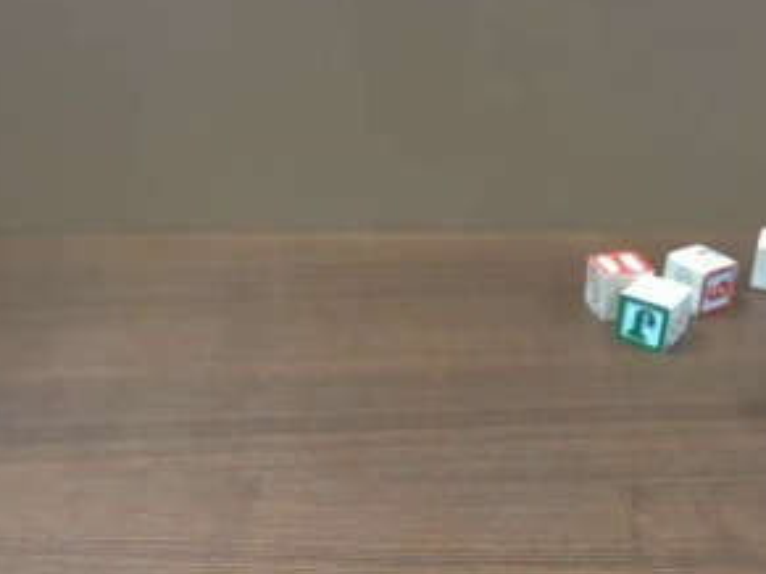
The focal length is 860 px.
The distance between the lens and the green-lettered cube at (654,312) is 45.9 cm.
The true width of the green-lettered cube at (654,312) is 3.8 cm.
